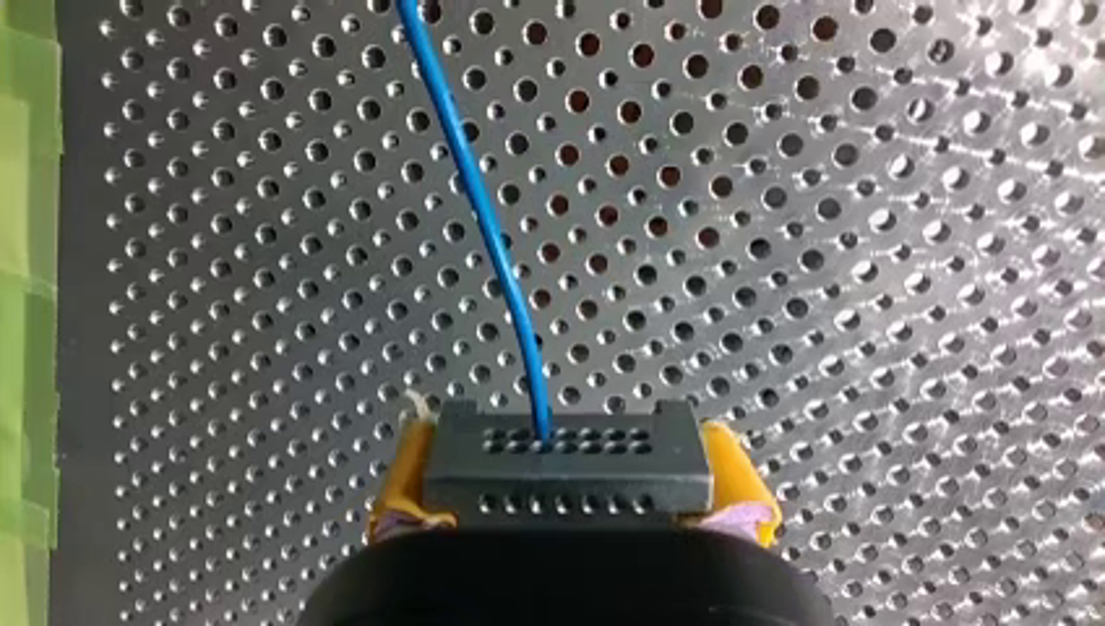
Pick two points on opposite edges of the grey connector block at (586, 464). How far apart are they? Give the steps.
Physical size: about 4.0 cm
Opposite edges: (428, 464), (707, 464)
Size in the image = 707 - 428 = 279 px
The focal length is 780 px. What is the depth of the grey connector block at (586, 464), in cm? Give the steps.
Depth = focal length * physical size / size in the image = 780 * 4.0 / 279 = 11.2 cm
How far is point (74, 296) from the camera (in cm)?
36.2
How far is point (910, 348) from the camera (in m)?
0.309
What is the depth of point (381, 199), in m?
0.322
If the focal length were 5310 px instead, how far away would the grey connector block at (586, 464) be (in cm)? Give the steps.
Depth = focal length * physical size / size in the image = 5310 * 4.0 / 279 = 76.1 cm
